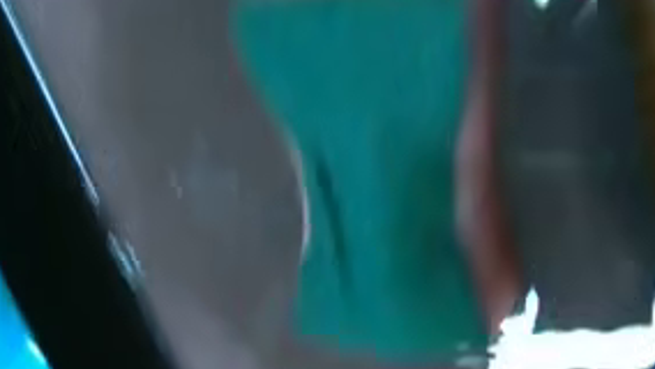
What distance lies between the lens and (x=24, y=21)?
0.236 m

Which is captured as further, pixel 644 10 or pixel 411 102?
pixel 411 102

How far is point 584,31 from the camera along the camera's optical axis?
16.5cm

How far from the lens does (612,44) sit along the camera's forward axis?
0.537ft

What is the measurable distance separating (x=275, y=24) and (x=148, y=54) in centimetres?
4.4

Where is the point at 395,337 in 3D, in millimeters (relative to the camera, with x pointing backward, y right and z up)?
(-224, 21, -46)

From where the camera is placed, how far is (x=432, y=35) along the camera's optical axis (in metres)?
0.181

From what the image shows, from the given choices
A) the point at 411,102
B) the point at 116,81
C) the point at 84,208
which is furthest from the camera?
the point at 84,208

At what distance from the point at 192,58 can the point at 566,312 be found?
0.124 meters

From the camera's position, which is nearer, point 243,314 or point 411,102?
point 411,102

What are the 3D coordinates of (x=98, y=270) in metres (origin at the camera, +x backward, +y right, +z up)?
(-0.253, -0.076, -0.029)

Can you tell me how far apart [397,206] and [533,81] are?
0.171 ft

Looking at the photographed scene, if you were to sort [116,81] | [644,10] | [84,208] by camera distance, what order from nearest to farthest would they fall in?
[644,10]
[116,81]
[84,208]

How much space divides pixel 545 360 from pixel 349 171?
0.076m

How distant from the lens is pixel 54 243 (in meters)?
0.242

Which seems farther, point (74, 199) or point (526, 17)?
point (74, 199)

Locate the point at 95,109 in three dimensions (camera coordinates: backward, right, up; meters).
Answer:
(-0.238, -0.072, 0.023)

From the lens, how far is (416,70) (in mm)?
187

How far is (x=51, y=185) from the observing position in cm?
24.3

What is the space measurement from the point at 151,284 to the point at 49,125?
0.204 feet

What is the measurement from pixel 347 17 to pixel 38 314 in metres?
0.133

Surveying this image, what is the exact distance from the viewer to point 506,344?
8.19 inches

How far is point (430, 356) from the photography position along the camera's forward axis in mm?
221
